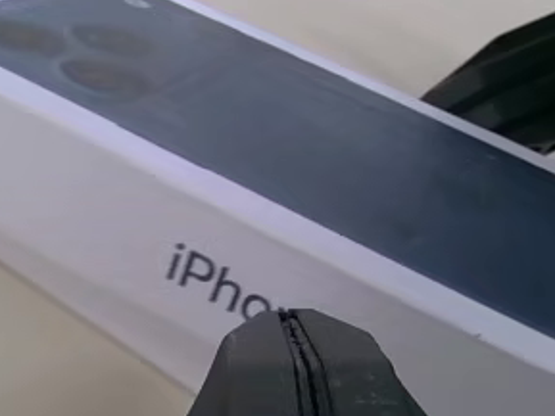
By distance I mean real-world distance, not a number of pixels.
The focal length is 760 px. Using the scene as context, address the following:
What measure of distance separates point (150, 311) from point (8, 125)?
4.1 centimetres

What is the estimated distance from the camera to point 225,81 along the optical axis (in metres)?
0.168

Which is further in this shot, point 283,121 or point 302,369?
point 283,121

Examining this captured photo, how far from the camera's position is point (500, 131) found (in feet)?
0.688

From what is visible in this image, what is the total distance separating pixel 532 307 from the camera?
12.4cm

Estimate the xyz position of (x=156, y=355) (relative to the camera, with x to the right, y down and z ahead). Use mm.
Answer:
(-23, 28, 140)

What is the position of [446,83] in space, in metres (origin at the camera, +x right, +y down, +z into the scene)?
(0.046, -0.034, 0.217)

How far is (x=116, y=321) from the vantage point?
14.0 cm

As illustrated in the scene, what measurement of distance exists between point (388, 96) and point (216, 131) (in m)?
0.066

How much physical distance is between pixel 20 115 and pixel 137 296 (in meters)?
0.037

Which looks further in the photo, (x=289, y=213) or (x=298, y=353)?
(x=289, y=213)

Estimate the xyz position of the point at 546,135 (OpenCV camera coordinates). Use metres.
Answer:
(0.070, -0.019, 0.207)

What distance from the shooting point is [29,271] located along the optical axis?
0.148 metres

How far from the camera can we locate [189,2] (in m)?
0.210

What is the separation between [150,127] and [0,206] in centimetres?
3.2

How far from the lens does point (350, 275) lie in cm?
11.6

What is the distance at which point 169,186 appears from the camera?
0.122 m

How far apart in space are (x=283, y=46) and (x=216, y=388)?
141 mm

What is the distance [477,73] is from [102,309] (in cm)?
12.3

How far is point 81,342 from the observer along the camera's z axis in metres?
0.148

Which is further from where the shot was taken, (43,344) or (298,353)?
(43,344)
